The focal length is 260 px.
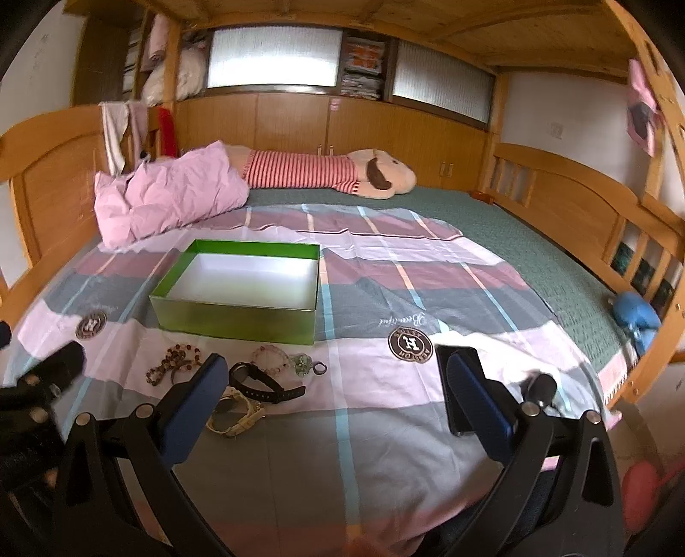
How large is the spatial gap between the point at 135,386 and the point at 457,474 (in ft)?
1.48

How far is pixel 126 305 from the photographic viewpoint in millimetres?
407

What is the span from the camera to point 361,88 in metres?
1.33

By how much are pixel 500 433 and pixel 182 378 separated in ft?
1.26

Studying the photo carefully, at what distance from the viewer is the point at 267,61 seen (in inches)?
40.41

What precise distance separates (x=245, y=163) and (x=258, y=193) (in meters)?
0.17

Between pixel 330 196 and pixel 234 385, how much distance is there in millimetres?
929

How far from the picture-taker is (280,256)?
539 millimetres

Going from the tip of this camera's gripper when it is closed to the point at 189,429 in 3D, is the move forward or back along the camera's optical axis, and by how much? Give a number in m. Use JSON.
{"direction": "back", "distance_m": 0.060}

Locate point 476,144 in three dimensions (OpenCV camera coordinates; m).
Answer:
(0.915, -0.893, 1.408)

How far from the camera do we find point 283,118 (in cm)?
117.3

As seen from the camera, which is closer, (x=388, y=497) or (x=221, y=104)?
(x=388, y=497)

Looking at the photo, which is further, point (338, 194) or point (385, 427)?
point (338, 194)

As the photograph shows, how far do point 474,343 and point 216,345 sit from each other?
0.44 meters

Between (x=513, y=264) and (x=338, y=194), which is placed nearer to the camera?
(x=513, y=264)

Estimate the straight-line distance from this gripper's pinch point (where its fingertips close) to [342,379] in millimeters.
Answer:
250

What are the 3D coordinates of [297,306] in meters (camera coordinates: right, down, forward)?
(-0.074, 0.050, 0.478)

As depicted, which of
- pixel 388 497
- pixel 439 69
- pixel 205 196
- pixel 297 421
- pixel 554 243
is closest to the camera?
pixel 388 497

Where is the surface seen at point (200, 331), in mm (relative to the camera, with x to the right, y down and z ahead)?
(-225, 86, 383)

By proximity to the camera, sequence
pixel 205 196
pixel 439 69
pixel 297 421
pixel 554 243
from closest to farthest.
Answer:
pixel 297 421 → pixel 205 196 → pixel 554 243 → pixel 439 69

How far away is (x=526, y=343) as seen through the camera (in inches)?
16.82

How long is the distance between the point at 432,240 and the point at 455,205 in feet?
1.98

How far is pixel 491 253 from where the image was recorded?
2.384ft

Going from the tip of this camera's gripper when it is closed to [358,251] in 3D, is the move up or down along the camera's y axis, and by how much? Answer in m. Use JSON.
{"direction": "up", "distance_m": 0.108}

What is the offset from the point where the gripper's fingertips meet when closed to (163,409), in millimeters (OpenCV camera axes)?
(-57, 5, -66)

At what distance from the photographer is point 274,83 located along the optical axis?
1109 mm

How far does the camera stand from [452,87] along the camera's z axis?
1217 millimetres
